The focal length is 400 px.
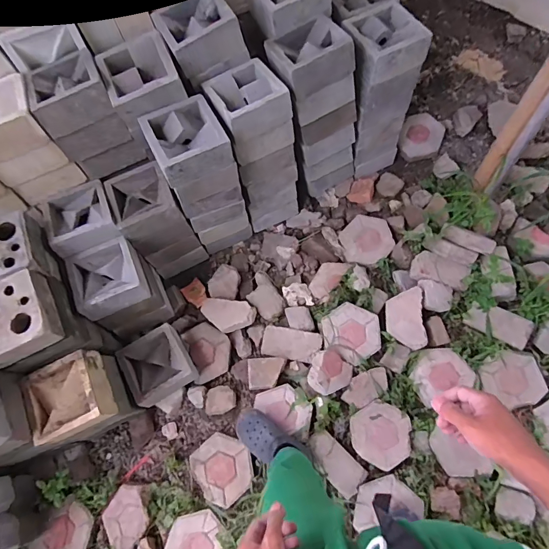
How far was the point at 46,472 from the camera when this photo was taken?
4.499 feet

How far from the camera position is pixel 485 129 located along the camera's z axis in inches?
67.05

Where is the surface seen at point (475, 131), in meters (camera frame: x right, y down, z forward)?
(0.872, -0.619, 1.715)

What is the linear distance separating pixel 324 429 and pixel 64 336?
86.1cm

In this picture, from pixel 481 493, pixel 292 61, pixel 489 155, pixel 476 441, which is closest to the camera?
pixel 476 441

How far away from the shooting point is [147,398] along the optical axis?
130.3cm

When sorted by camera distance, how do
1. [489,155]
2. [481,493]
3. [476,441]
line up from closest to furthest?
[476,441] → [481,493] → [489,155]

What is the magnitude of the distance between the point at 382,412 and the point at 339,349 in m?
0.25

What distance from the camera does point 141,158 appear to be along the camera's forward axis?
1.29m

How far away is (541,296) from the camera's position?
1364 mm

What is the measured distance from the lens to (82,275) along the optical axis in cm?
125.7

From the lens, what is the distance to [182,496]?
1.27 metres

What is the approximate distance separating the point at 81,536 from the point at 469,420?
1.32 metres

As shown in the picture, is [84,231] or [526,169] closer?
[84,231]

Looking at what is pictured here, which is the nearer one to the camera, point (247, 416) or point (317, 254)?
point (247, 416)

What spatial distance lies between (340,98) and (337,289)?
26.07 inches

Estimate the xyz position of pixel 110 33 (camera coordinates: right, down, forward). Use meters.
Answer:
(-0.480, -0.703, 1.155)

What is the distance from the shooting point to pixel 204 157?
1083mm

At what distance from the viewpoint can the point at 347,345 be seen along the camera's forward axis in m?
1.41

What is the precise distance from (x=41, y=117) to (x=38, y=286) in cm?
44.9

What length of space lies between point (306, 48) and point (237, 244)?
2.404ft

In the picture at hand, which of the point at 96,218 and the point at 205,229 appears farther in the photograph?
the point at 205,229

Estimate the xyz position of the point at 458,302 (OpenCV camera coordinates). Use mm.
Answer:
(680, 105, 1465)
